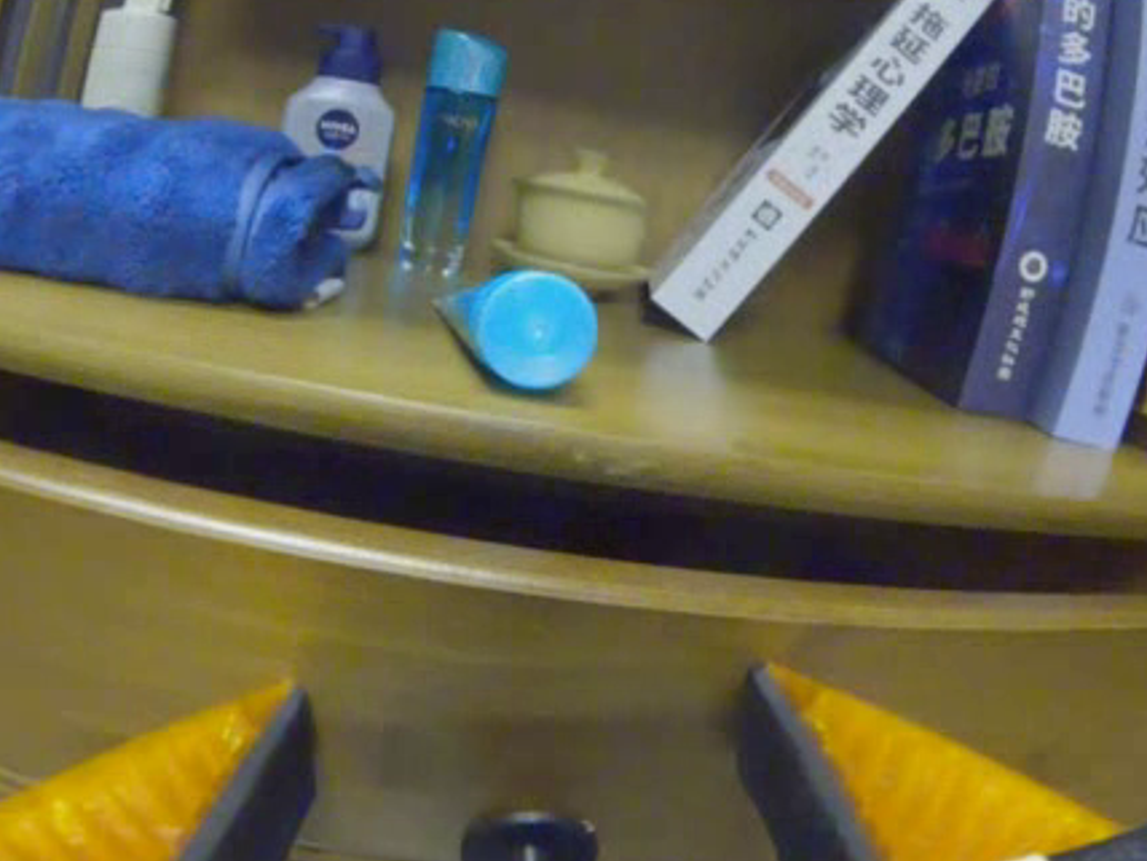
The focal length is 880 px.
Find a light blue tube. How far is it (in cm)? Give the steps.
Position in the image: (521, 325)
Opposite edges: (473, 360), (593, 300)
Size in the image = √((593 − 473)² + (360 − 300)²) = 134 px
True size ≈ 3.4 cm
Distance from the camera = focal length × true size ÷ size in the image = 880 × 3.4 ÷ 134 = 22.3 cm
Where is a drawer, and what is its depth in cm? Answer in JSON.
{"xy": [4, 567], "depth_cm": 13.6}
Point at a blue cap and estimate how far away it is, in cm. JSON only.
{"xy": [349, 52], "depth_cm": 43.4}
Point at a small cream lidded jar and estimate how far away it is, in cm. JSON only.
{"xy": [577, 218], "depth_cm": 42.1}
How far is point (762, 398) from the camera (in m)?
0.282
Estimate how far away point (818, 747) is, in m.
0.116
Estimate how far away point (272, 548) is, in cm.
13.8
